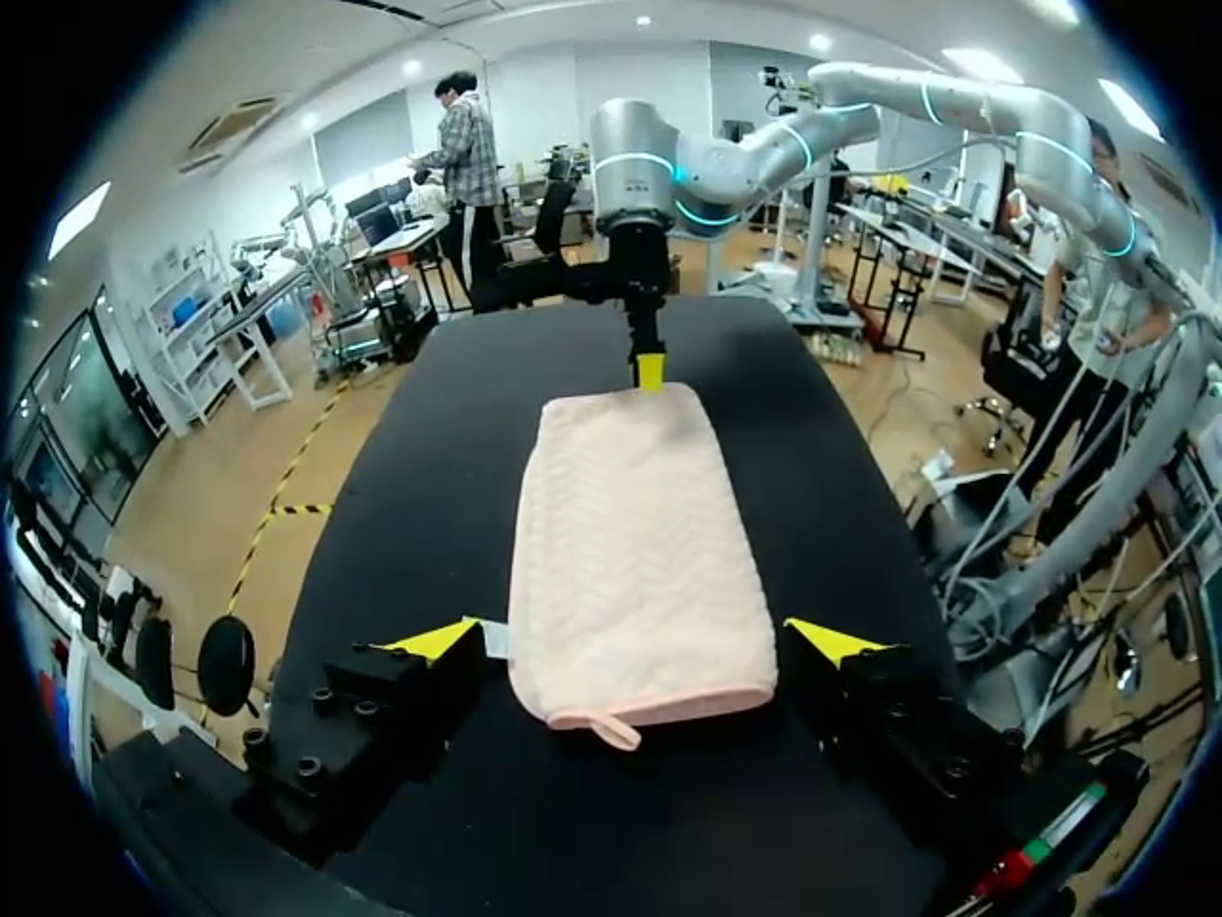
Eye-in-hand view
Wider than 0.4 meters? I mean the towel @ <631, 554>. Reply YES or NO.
NO.

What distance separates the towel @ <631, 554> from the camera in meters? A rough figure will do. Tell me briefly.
In camera coordinates, the towel @ <631, 554> has a depth of 0.32 meters.

